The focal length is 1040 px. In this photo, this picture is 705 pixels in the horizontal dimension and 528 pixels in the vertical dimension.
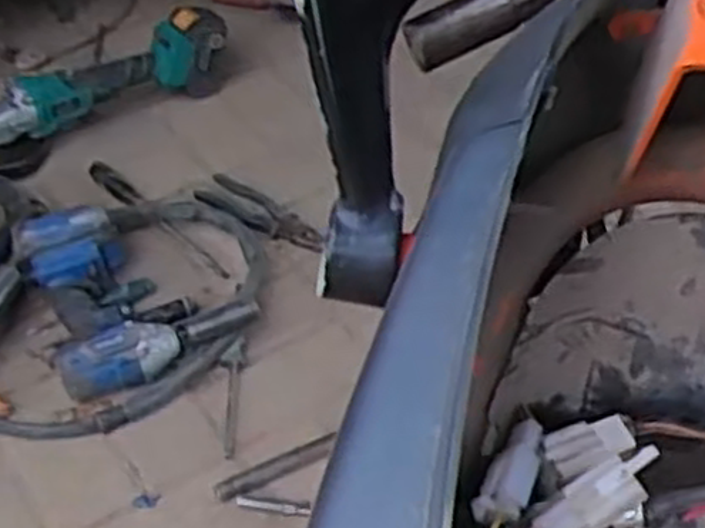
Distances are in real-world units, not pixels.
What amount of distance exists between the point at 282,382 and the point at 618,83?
84.6 centimetres

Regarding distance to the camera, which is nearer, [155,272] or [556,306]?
[556,306]

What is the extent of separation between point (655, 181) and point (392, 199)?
3.65 inches

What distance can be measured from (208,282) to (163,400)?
191 millimetres

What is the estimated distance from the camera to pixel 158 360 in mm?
1117

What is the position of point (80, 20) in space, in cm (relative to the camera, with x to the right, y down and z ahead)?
(-42.3, -38.0, 165.4)

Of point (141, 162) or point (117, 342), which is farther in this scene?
point (141, 162)

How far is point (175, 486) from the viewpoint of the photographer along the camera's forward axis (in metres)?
1.051

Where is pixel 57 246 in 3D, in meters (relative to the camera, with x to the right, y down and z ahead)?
(-0.331, -0.019, 1.189)

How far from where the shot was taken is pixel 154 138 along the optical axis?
4.732ft

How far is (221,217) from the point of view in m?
1.314

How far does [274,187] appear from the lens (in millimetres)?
1371

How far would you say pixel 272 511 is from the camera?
3.365 ft

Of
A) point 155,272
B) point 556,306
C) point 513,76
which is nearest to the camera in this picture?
point 513,76

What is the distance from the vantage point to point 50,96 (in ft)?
4.504

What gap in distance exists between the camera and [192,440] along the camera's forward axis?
3.566 ft

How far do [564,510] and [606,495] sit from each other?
0.039ft

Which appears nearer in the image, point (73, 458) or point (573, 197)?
point (573, 197)

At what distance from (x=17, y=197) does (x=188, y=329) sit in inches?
12.59

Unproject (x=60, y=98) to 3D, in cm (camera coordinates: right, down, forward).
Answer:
(-38.0, -21.5, 138.0)

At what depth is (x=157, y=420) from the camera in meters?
1.101

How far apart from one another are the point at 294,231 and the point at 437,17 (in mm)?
998

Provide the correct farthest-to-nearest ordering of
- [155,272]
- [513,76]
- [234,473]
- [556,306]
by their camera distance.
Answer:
[155,272] > [234,473] > [556,306] > [513,76]
